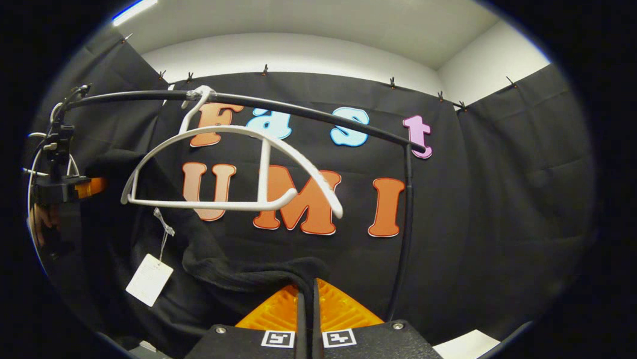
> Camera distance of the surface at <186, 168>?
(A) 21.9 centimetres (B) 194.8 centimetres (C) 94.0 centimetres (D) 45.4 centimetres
(C) 94.0 centimetres
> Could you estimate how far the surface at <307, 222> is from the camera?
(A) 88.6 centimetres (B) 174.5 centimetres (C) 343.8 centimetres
(A) 88.6 centimetres
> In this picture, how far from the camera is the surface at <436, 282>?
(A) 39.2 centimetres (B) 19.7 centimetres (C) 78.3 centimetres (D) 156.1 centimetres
(C) 78.3 centimetres
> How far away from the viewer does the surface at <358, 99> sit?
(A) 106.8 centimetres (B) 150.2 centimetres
(A) 106.8 centimetres
